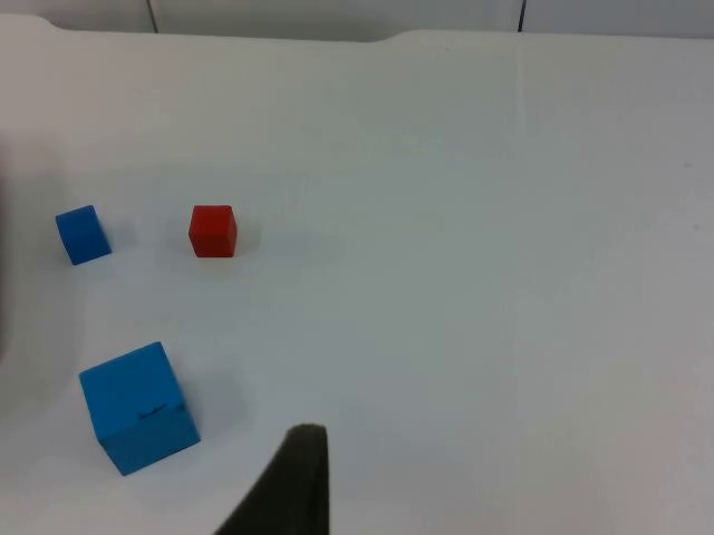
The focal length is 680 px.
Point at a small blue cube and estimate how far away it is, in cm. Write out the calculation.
Position in the image: (81, 234)
Edges: (73, 210), (92, 260)
Span in pixels = √((92 - 73)² + (260 - 210)²) = 53 px
Real span ≈ 4.0 cm
Depth = focal length × real span / span in pixels = 680 × 4.0 / 53 = 51.3 cm
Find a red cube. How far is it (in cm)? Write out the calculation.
Position in the image: (211, 230)
Edges: (213, 205), (213, 258)
Span in pixels = 258 - 205 = 53 px
Real span ≈ 4.0 cm
Depth = focal length × real span / span in pixels = 680 × 4.0 / 53 = 51.3 cm
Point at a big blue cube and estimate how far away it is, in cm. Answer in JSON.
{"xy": [138, 407], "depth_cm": 38.5}
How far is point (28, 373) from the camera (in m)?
0.46
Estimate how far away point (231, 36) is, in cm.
77.5
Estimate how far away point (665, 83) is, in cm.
65.3
